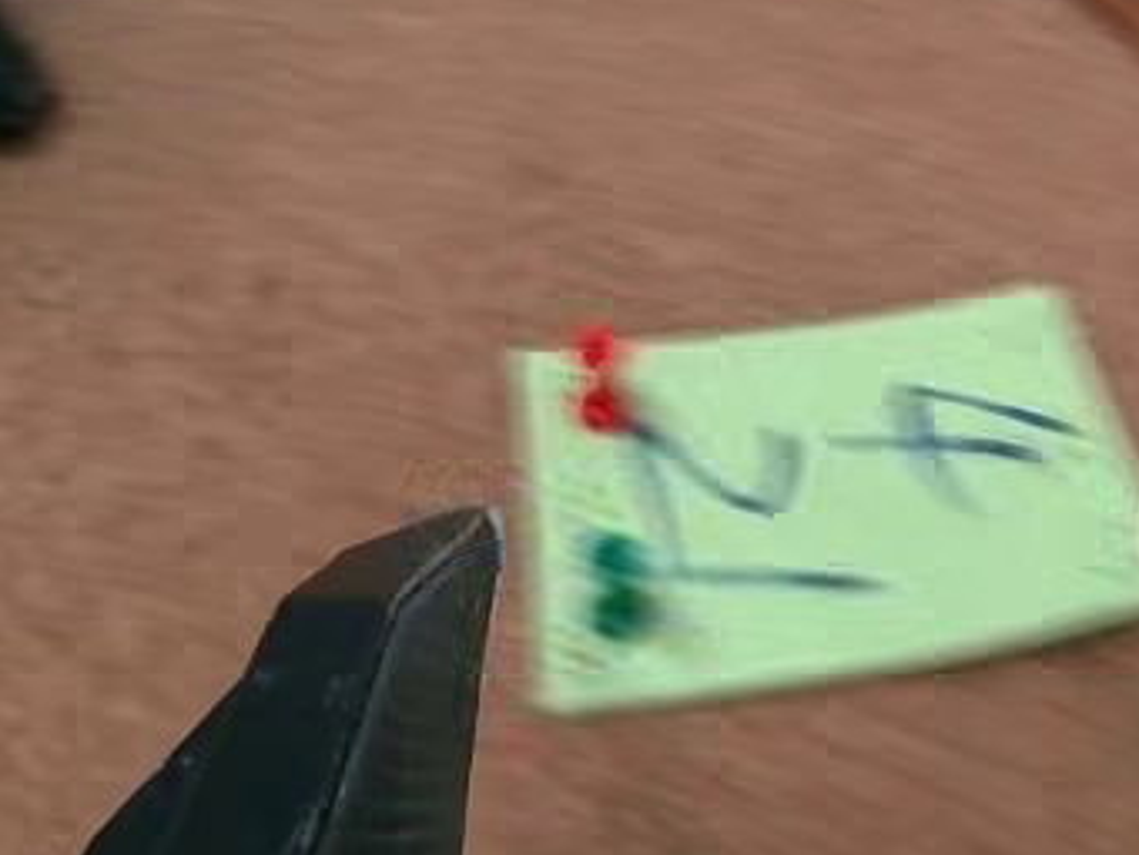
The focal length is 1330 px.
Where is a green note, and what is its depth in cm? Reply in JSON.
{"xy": [896, 491], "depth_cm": 17.2}
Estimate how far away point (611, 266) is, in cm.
19.2
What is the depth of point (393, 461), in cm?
17.3
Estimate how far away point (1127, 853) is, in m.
0.148
